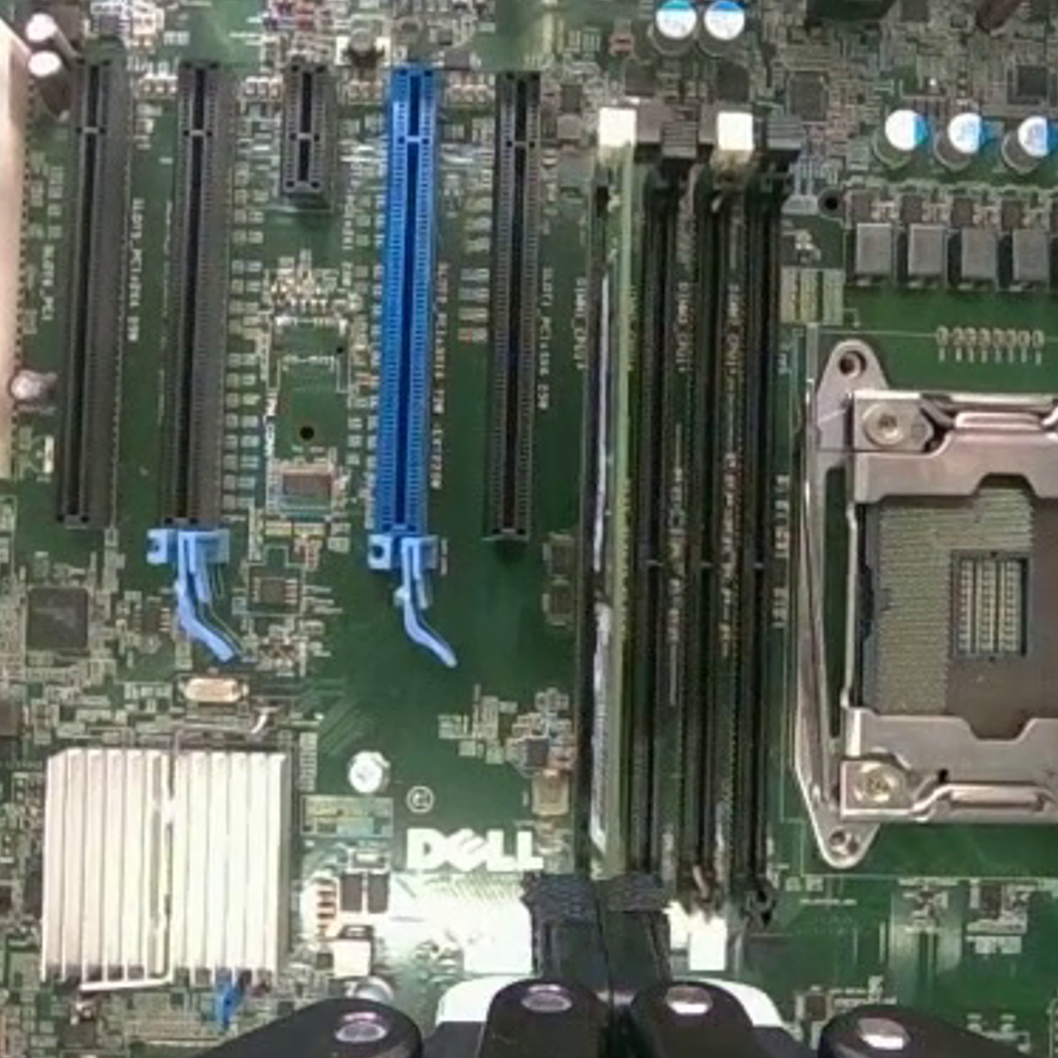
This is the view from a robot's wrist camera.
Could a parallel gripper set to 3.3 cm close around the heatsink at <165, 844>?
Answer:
no
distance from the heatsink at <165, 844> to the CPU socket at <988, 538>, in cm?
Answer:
17.1 cm
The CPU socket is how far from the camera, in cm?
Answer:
22.2 cm
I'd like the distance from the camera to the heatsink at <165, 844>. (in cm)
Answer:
21.0 cm
